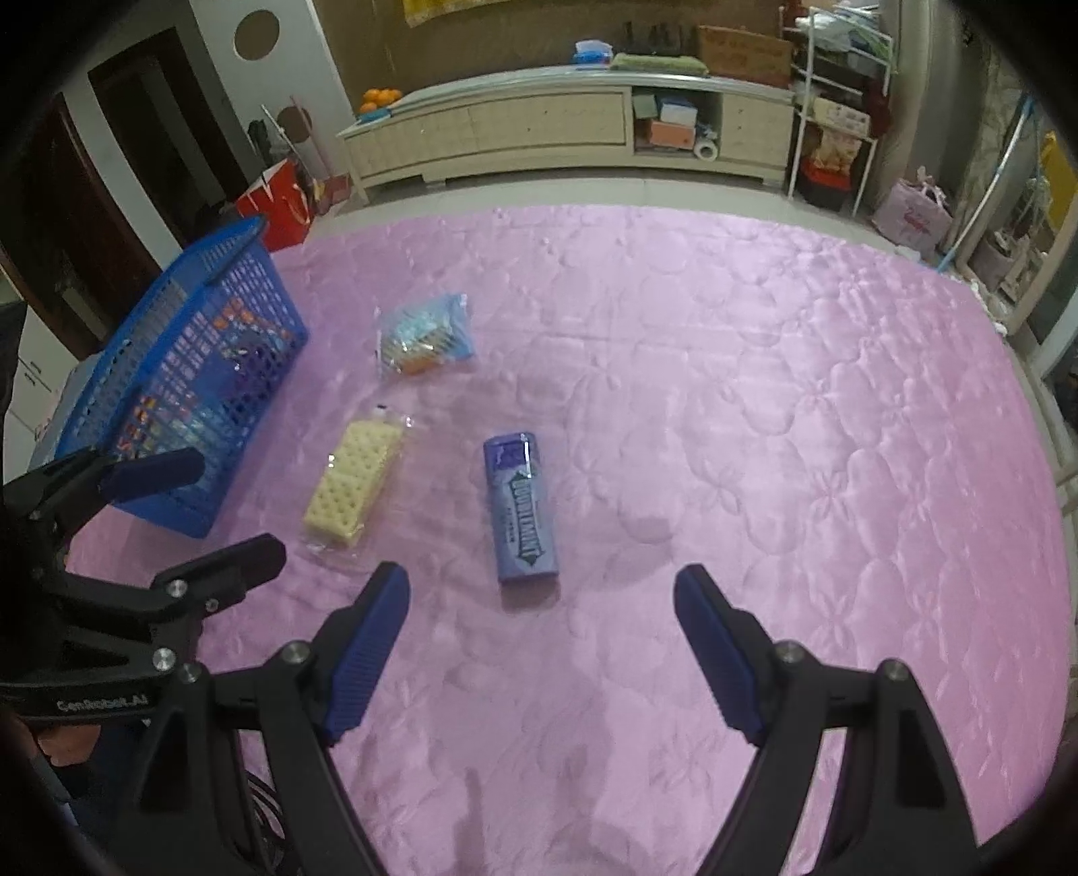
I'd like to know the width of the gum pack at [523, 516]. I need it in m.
0.029 m.
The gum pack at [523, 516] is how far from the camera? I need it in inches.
7.9 in.
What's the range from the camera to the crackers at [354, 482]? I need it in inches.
9.0 in.
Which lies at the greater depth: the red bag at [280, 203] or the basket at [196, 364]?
The red bag.
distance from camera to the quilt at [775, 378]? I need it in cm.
24.0 cm.
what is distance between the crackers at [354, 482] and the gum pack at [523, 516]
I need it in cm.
10.8 cm.
